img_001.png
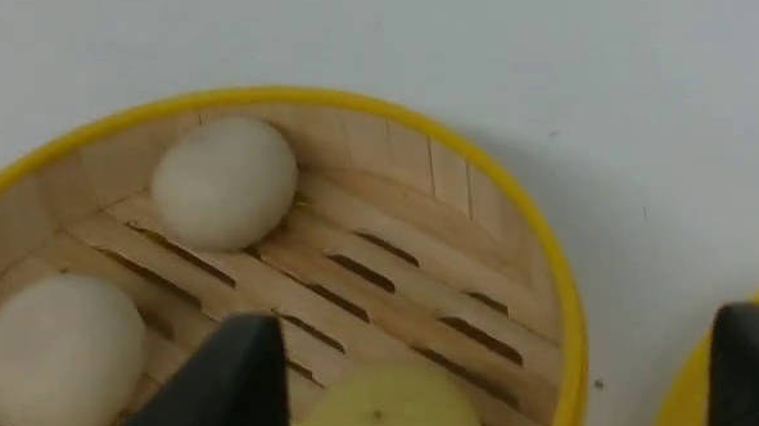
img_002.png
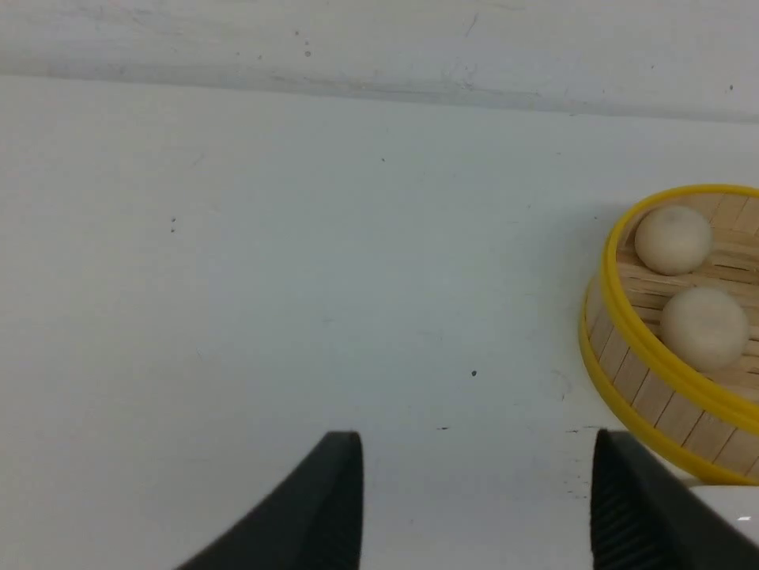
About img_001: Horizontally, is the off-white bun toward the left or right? left
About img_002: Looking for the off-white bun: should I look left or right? right
